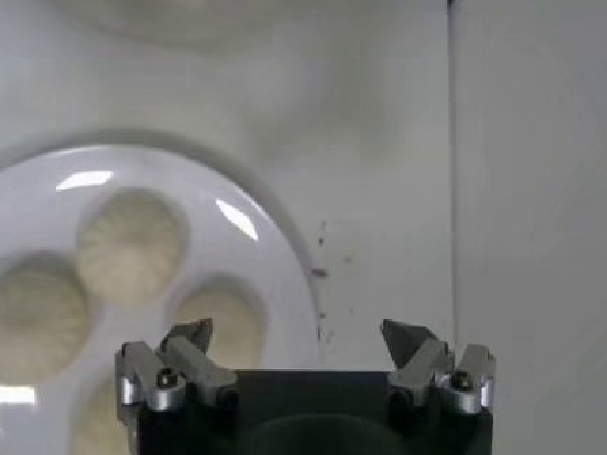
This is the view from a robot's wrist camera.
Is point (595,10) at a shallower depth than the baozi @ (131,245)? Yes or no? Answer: No.
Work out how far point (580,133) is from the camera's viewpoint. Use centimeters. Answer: 46.3 cm.
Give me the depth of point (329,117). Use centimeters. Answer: 40.9 cm.
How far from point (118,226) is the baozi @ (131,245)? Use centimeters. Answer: 1.7 cm.
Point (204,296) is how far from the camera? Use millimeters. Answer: 356 mm.
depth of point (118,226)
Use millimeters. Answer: 337 mm.
